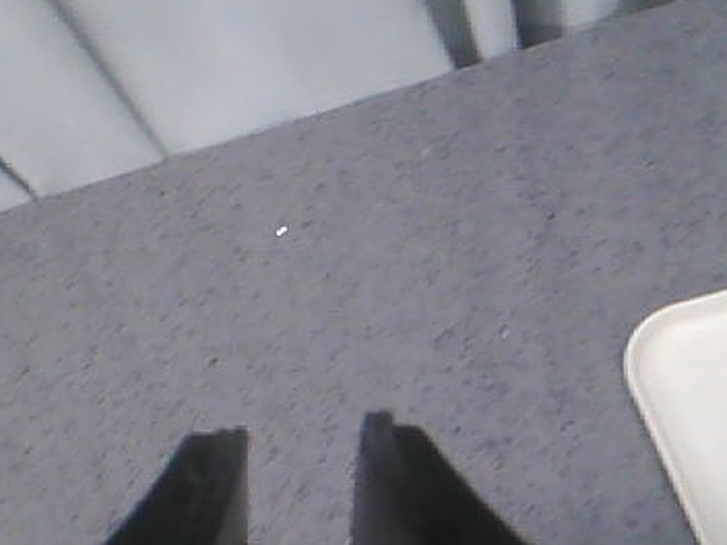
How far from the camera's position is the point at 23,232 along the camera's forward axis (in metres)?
0.635

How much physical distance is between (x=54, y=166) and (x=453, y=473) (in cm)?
56.3

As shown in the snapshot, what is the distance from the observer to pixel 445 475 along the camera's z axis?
0.107 metres

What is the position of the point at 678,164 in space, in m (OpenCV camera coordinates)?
(0.168, -0.058, 0.557)

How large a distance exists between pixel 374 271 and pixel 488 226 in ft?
0.220

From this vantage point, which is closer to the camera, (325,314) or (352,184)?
(325,314)

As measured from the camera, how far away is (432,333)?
1.747ft

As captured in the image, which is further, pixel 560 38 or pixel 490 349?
pixel 560 38

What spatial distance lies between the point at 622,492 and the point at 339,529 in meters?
0.130

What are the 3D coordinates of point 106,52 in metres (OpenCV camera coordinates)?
(-0.148, -0.127, 0.576)

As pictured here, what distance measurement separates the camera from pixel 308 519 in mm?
490

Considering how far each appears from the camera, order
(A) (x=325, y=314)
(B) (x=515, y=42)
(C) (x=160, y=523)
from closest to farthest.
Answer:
(C) (x=160, y=523) → (A) (x=325, y=314) → (B) (x=515, y=42)

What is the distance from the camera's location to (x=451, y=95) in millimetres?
621

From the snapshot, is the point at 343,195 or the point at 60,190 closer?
the point at 343,195

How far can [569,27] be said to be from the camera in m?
0.649

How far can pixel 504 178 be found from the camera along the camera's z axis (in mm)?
577

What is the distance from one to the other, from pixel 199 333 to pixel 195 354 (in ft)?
0.043

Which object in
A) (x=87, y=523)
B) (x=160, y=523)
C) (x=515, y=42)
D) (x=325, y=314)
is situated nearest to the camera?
(x=160, y=523)

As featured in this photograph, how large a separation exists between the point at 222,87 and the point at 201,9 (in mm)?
61

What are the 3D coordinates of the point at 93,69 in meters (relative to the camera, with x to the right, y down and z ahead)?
(-0.155, -0.117, 0.573)

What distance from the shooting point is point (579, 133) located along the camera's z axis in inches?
22.95

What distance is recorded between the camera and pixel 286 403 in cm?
52.8

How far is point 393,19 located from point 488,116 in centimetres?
8.0
